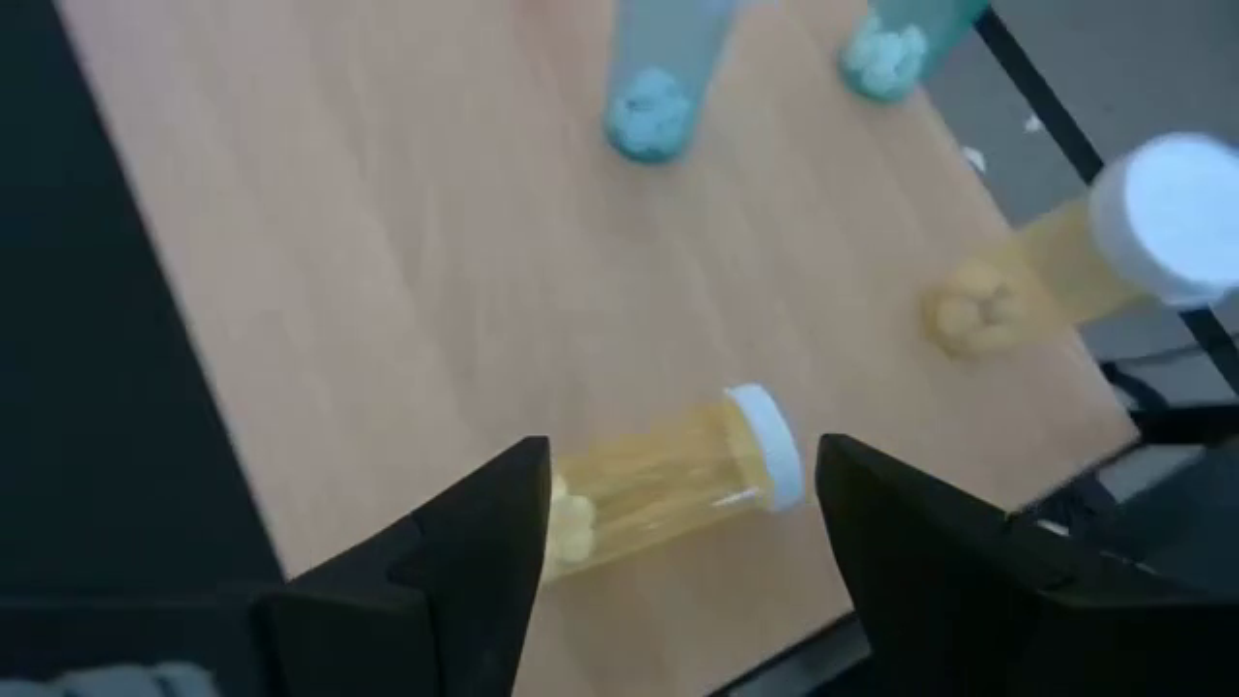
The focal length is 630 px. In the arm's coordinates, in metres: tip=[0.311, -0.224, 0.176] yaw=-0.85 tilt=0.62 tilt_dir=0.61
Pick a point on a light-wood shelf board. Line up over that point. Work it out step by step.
Light-wood shelf board: at (388, 291)
Spot straight below the gripper: (663, 468)
Error right in the image ~ -0.063 m
Error up in the image ~ 0.042 m
Image right, in the arm's axes = (cos(yaw), sin(yaw)) = (cos(-0.85), sin(-0.85)) = (0.660, -0.751)
Image up, in the arm's axes = (-sin(yaw), cos(yaw)) = (0.751, 0.660)
Move = error right * image right + error up * image up = -0.063 * (0.660, -0.751) + 0.042 * (0.751, 0.660) = (-0.010, 0.075) m
New position = tip + move = (0.311, -0.224) + (-0.010, 0.075) = (0.301, -0.149) m
Length of the move = sqrt((-0.010)**2 + 0.075**2) = 0.076 m
Lined up before moving (within 0.02 m)? 0.076 >= 0.02, so no
